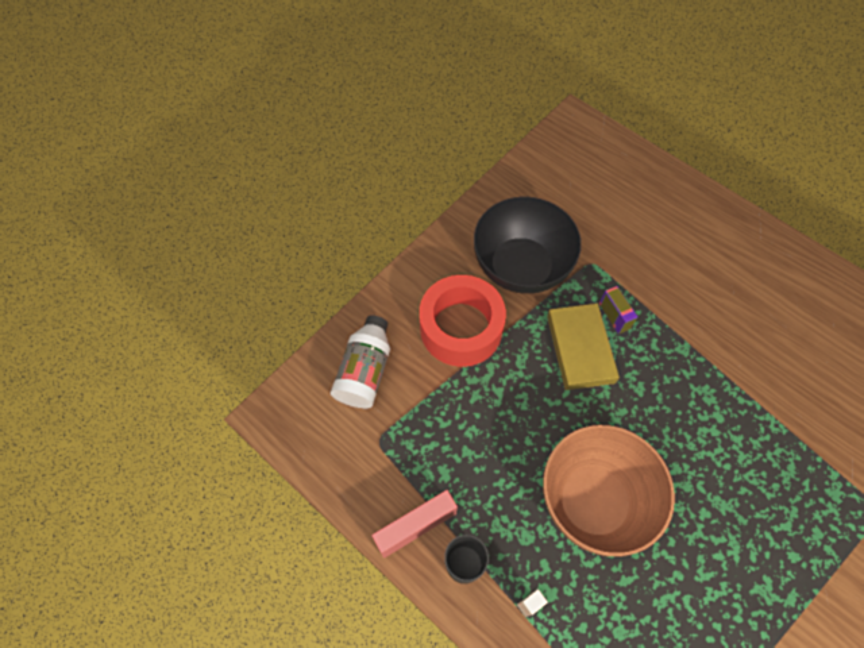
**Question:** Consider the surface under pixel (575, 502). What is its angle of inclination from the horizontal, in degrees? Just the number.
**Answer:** 0

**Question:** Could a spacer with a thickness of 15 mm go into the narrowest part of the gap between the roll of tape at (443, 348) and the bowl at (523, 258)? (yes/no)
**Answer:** No

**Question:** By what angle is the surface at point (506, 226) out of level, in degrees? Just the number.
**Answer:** 53

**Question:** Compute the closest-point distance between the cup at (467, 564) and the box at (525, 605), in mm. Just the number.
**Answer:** 48

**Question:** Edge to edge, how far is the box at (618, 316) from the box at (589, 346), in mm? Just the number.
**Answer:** 11

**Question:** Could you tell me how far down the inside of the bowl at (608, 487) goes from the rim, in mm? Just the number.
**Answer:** 67

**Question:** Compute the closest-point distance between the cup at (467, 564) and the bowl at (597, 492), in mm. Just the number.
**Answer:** 79

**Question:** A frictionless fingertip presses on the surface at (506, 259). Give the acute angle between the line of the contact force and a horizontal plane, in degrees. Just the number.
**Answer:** 90

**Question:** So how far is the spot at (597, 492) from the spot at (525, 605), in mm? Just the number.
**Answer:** 171

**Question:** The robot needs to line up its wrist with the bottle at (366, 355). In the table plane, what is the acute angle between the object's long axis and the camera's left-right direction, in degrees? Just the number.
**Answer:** 75

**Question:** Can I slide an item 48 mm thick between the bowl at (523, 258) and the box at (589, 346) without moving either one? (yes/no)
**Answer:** No

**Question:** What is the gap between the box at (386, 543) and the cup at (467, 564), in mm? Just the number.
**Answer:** 30

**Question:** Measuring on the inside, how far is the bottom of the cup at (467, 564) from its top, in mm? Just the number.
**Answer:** 61

